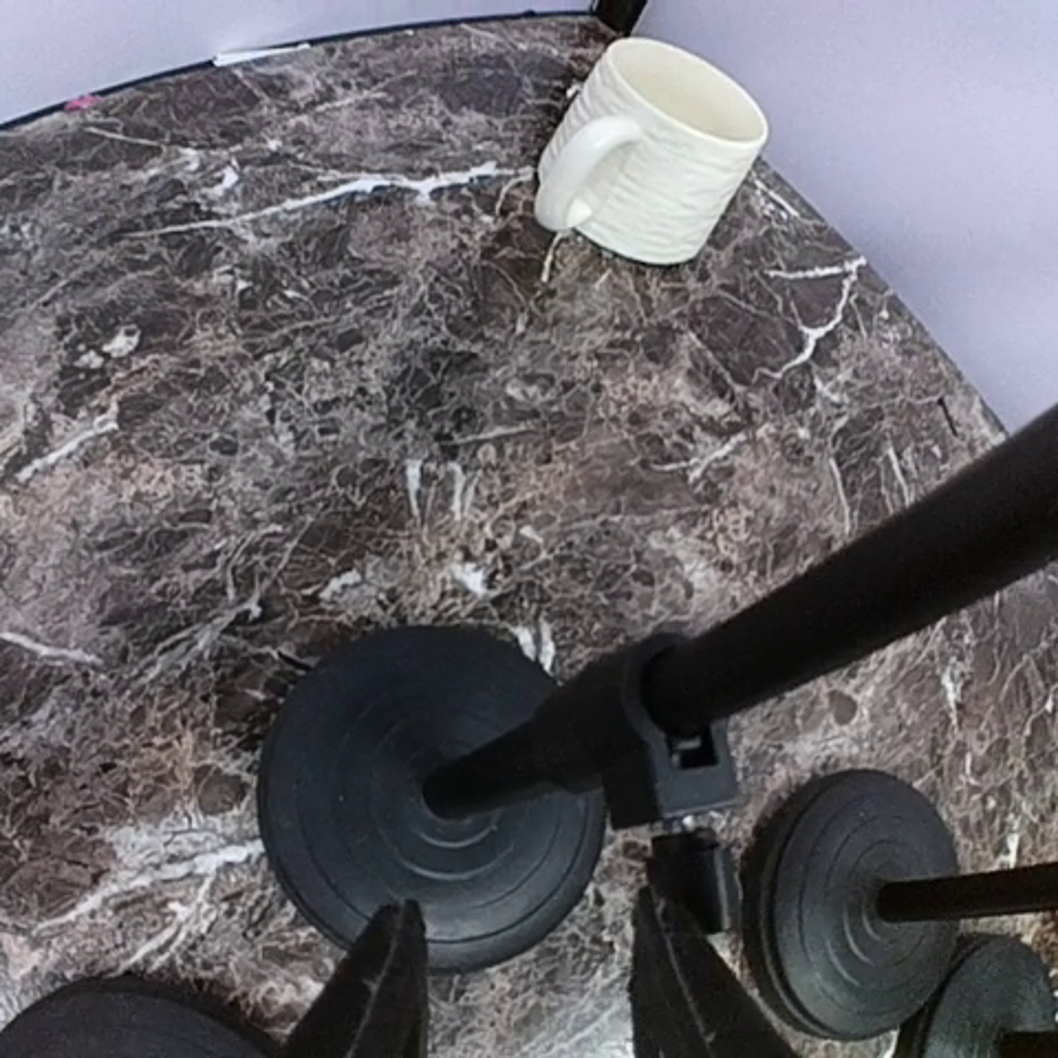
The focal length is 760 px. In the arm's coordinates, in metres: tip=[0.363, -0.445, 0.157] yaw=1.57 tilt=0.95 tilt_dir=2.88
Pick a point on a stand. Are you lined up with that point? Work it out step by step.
Stand: at (430, 772)
Where the gripper would land, going straight down: (373, 914)
Error right in the image ≈ 0.012 m
Error up in the image ≈ 0.042 m
Image right, in the arm's axes = (cos(yaw), sin(yaw)) = (cos(1.57), sin(1.57)) = (0.001, 1.000)
Image up, in the arm's axes = (-sin(yaw), cos(yaw)) = (-1.000, 0.001)
Move = error right * image right + error up * image up = 0.012 * (0.001, 1.000) + 0.042 * (-1.000, 0.001) = (-0.042, 0.012) m
New position = tip + move = (0.363, -0.445) + (-0.042, 0.012) = (0.321, -0.433) m
Length of the move = sqrt((-0.042)^2 + 0.012^2) = 0.044 m
Lined up (within 0.02 m)? 0.044 >= 0.02, so no
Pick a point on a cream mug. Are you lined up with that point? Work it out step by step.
Cream mug: at (660, 137)
Where the gripper would land, going straight down: (373, 914)
Error right in the image ≈ 0.090 m
Error up in the image ≈ 0.306 m
Image right, in the arm's axes = (cos(yaw), sin(yaw)) = (cos(1.57), sin(1.57)) = (0.001, 1.000)
Image up, in the arm's axes = (-sin(yaw), cos(yaw)) = (-1.000, 0.001)
Move = error right * image right + error up * image up = 0.090 * (0.001, 1.000) + 0.306 * (-1.000, 0.001) = (-0.306, 0.090) m
New position = tip + move = (0.363, -0.445) + (-0.306, 0.090) = (0.057, -0.355) m
Length of the move = sqrt((-0.306)^2 + 0.090^2) = 0.319 m
Lined up (within 0.02 m)? 0.319 >= 0.02, so no
